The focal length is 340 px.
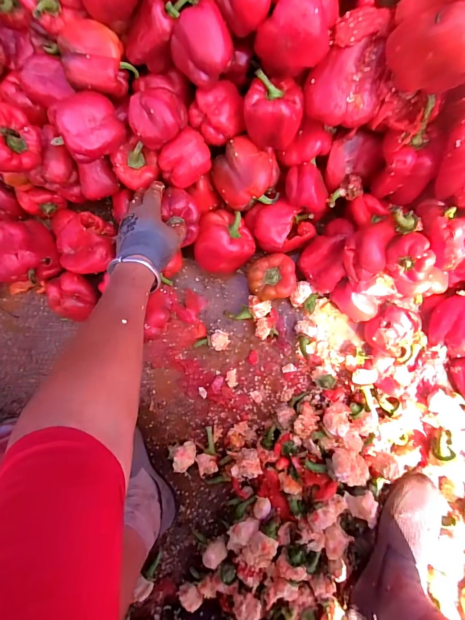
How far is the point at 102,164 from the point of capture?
52.6 centimetres

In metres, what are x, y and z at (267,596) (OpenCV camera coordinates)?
(0.056, 0.452, 0.538)

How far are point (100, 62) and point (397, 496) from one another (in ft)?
2.47

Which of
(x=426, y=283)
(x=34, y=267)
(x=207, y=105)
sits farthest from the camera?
(x=34, y=267)

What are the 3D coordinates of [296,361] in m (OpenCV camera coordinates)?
(0.114, 0.092, 0.606)

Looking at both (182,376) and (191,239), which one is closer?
(191,239)

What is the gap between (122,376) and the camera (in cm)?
28.2

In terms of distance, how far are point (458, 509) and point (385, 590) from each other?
18.8 centimetres

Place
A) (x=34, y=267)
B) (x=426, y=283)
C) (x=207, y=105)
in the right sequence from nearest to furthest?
(x=207, y=105) < (x=426, y=283) < (x=34, y=267)

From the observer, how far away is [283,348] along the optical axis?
60.5cm

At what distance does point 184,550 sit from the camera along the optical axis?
0.60 meters

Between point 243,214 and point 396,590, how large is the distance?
1.931 ft

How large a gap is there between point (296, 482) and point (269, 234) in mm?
400

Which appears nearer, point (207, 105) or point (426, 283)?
point (207, 105)

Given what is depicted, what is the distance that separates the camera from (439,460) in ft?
1.76

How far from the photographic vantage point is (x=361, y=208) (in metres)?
0.52

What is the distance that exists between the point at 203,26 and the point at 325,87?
160 mm

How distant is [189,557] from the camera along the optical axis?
59.4cm

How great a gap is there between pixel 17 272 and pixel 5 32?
0.37m

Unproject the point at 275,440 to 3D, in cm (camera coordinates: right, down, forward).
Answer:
(7.1, 21.7, 56.6)

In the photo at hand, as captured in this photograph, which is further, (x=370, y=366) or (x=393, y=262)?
(x=370, y=366)

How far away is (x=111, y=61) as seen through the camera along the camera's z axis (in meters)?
0.44

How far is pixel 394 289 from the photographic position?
1.779 ft
